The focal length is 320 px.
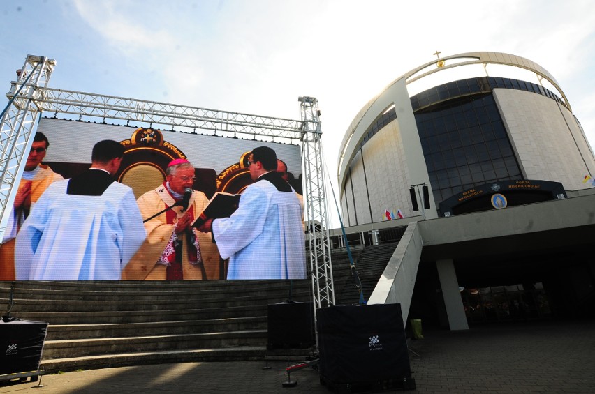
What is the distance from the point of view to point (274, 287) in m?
14.3

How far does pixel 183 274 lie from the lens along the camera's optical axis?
12.4 m

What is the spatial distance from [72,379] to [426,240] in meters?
14.4

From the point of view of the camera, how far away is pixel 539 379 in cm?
549

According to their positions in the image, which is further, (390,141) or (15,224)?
(390,141)

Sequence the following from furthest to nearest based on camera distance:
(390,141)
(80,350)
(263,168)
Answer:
(390,141) > (263,168) > (80,350)

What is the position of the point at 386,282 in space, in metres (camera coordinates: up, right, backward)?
(-2.25, 2.35, -8.30)

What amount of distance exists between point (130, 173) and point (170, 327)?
631 cm

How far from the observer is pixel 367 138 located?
32906 mm

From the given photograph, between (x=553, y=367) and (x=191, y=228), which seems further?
(x=191, y=228)

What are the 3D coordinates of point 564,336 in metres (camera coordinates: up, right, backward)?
(-4.96, 9.49, -11.20)

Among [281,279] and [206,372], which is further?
[281,279]

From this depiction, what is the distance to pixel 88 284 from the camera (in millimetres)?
13266

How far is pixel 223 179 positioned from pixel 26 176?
7.19 meters

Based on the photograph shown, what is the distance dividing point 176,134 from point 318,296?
928cm

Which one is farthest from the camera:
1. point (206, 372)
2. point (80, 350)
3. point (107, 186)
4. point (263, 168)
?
point (263, 168)

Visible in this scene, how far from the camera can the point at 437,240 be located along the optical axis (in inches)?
606

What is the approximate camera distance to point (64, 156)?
1230cm

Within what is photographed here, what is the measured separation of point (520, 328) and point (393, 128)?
18928 millimetres

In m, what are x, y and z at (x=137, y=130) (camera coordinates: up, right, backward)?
(2.89, -6.98, -13.72)

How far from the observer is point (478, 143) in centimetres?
2512

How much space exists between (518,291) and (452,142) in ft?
42.3

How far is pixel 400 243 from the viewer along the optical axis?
12.7m
